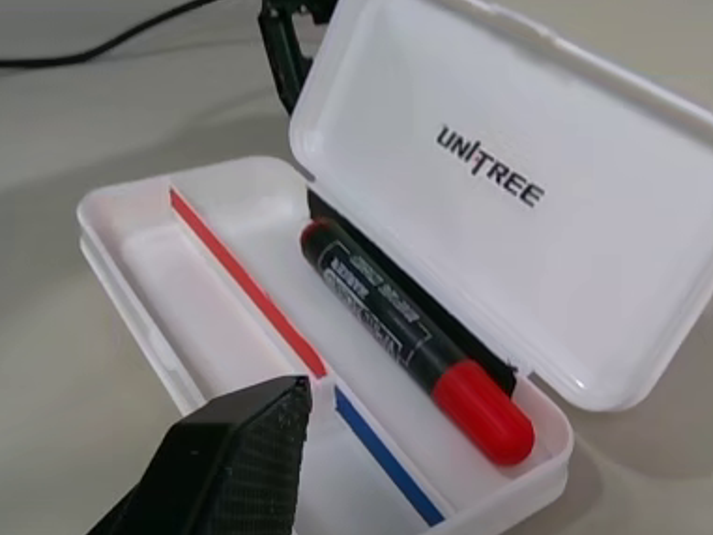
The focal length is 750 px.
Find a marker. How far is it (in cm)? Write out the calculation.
Location: (461, 388)
Edge pixels: (397, 361), (434, 326)
Size in pixels = √((434 − 397)² + (361 − 326)²) = 51 px
Physical size ≈ 1.4 cm
Distance = focal length × physical size / size in pixels = 750 × 1.4 / 51 = 20.6 cm
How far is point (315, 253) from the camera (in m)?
0.237
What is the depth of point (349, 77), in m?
0.249
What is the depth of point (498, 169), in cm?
21.2
